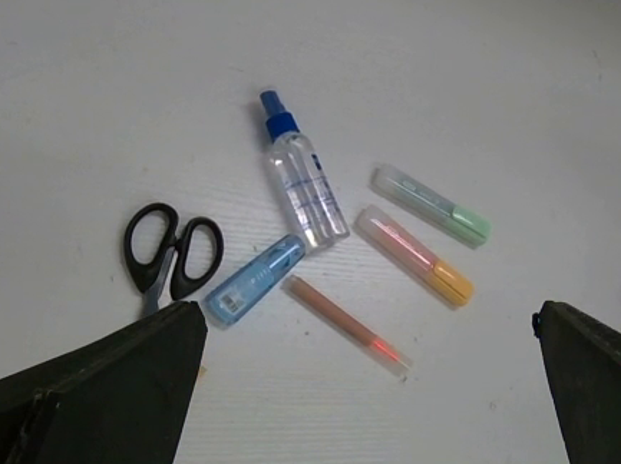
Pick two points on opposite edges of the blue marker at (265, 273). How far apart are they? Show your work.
Physical size ≈ 8.4 cm
Edges: (213, 315), (302, 244)
Size in pixels = √((302 - 213)² + (315 - 244)²) = 114 px
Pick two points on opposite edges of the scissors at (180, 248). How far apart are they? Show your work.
Physical size ≈ 6.5 cm
Edges: (126, 267), (221, 235)
Size in pixels = √((221 - 126)² + (267 - 235)²) = 100 px
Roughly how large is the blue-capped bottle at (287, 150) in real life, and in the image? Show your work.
Physical size ≈ 12.6 cm
Edges: (263, 94), (328, 245)
Size in pixels = √((328 - 263)² + (245 - 94)²) = 164 px
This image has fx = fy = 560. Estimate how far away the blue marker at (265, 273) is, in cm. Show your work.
Depth = focal length · physical size / size in pixels = 560 · 8.4 / 114 = 41.3 cm
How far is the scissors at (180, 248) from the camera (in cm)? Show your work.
Depth = focal length · physical size / size in pixels = 560 · 6.5 / 100 = 36.4 cm
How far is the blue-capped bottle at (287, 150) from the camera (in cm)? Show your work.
Depth = focal length · physical size / size in pixels = 560 · 12.6 / 164 = 43.0 cm
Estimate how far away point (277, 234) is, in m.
0.422
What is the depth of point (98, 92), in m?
0.383
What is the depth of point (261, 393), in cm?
38.6
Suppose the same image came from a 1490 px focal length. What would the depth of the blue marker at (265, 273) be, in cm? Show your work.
Depth = focal length · physical size / size in pixels = 1490 · 8.4 / 114 = 109.8 cm
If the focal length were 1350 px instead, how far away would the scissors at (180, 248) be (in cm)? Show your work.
Depth = focal length · physical size / size in pixels = 1350 · 6.5 / 100 = 87.8 cm
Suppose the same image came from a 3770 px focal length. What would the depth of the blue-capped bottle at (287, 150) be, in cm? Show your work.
Depth = focal length · physical size / size in pixels = 3770 · 12.6 / 164 = 289.6 cm
